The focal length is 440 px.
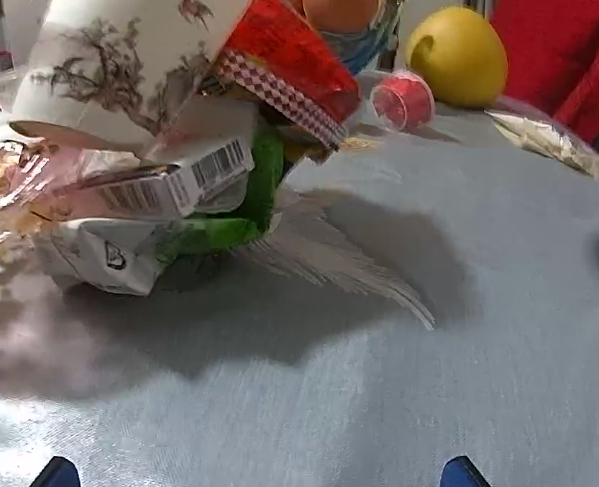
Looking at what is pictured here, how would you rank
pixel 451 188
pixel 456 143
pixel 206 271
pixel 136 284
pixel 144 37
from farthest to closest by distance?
1. pixel 456 143
2. pixel 451 188
3. pixel 206 271
4. pixel 136 284
5. pixel 144 37

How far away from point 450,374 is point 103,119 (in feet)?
0.424

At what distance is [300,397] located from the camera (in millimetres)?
119

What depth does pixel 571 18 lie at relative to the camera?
2.339ft

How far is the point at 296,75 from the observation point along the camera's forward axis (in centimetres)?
13.7

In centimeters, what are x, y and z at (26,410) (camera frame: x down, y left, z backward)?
(4.2, 7.3, -9.6)

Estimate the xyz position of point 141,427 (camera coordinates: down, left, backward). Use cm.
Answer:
(4.6, 4.1, -10.1)

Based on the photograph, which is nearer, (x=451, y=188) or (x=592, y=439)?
(x=592, y=439)

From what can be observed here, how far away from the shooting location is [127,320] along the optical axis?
0.441 ft

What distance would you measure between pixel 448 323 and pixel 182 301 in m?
0.098

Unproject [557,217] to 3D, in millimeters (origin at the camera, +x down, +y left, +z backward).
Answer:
(-28, -186, -282)

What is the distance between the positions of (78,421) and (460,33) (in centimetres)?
51.5

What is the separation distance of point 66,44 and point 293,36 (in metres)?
0.070

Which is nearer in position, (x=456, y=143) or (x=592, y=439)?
(x=592, y=439)

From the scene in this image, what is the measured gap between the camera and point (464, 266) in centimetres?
19.6

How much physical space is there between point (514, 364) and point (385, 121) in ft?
0.865

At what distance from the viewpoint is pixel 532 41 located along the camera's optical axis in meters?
0.825

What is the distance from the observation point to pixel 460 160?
0.328m

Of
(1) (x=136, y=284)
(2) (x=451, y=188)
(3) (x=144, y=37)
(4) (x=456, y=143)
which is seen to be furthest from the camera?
(4) (x=456, y=143)

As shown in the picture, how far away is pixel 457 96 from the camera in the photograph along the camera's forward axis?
1.547 ft

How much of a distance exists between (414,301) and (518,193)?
0.625 ft

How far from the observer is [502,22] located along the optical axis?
0.992 metres

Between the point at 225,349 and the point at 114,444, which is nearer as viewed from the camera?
the point at 114,444
